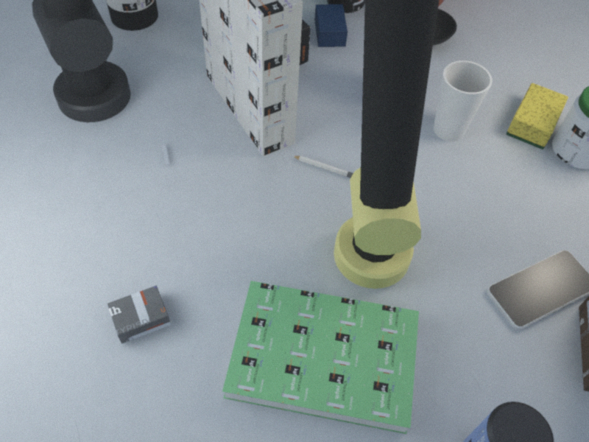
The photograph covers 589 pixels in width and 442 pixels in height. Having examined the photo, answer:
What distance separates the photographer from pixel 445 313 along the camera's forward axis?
2.654ft

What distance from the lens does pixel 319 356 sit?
74.2cm

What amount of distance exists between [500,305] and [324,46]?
0.566 metres

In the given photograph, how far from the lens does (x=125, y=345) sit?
76.7cm

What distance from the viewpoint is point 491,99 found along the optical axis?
104.6 centimetres

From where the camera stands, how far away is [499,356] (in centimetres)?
77.7

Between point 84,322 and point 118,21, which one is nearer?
point 84,322

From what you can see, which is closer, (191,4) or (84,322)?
(84,322)

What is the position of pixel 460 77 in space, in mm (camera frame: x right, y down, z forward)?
(259, -223, 950)

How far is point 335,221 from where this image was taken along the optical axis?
88.8 cm

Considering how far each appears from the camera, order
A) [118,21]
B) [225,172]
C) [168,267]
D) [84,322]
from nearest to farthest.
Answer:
[84,322], [168,267], [225,172], [118,21]

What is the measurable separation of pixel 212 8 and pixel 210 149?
210 mm

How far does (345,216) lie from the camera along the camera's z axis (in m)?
0.894

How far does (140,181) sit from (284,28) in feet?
1.050

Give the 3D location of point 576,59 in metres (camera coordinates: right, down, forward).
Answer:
(0.517, -0.296, 1.116)

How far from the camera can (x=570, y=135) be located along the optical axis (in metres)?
0.929

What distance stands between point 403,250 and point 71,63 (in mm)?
545

